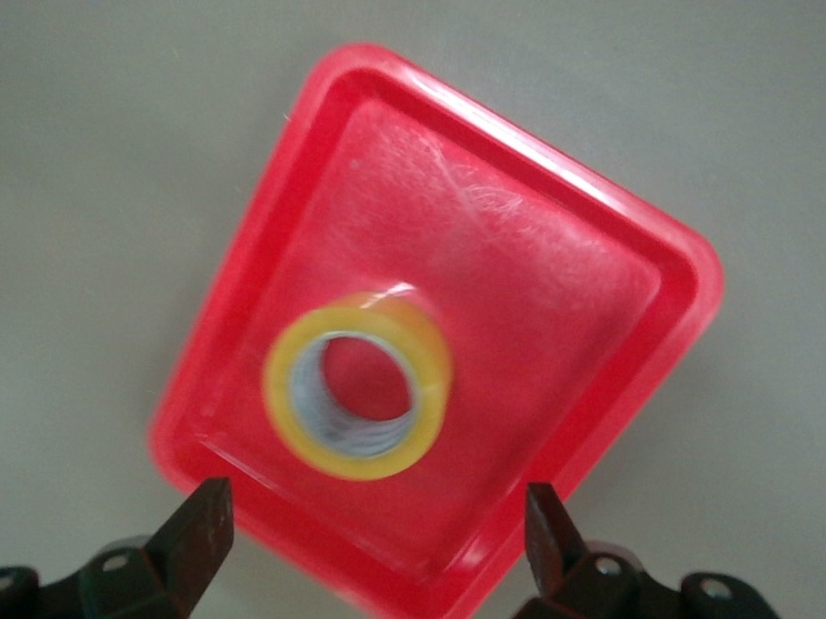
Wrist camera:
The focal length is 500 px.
Prompt: How far is the plain red tray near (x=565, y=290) from my fingertips, in mm?
Response: About 198 millimetres

Prompt: What is the remaining forward travel for the fingers to reach the tape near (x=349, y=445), in mm?
Response: About 154 millimetres

Prompt: Looking at the gripper, is the tape off to its left or its right?
Response: Left

